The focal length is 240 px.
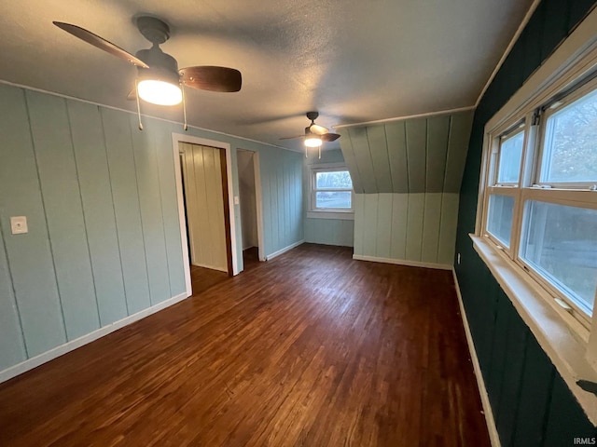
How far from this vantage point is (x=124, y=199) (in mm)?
2426

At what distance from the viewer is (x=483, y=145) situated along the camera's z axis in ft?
7.22

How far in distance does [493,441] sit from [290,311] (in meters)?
1.84

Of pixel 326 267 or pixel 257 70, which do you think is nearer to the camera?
pixel 257 70

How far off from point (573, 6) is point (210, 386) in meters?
2.63

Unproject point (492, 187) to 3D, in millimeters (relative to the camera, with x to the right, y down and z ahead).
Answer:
(1578, -291, 1950)

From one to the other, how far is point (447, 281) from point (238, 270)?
315 cm

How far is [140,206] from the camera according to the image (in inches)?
101

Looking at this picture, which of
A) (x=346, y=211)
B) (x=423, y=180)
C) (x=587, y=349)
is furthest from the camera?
(x=346, y=211)

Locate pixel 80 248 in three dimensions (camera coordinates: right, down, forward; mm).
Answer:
(-1950, 221, 2152)

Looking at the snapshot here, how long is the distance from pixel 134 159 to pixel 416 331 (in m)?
3.29

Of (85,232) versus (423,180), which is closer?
(85,232)

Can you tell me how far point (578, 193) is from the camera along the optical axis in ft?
2.60

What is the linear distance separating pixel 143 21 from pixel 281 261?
3817 mm

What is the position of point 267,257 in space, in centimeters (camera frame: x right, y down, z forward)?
(-60, 65, 460)

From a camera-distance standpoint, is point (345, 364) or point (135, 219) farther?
point (135, 219)

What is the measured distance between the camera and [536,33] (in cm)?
110

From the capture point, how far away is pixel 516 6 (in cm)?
111

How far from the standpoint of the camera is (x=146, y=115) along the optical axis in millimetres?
2533

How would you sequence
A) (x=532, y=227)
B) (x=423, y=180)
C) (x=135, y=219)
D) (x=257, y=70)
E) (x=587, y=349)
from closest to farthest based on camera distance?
(x=587, y=349)
(x=532, y=227)
(x=257, y=70)
(x=135, y=219)
(x=423, y=180)

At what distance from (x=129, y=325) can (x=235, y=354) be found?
1307 millimetres

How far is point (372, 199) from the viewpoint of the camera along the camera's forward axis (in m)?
4.34

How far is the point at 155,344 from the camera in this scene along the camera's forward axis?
2201mm
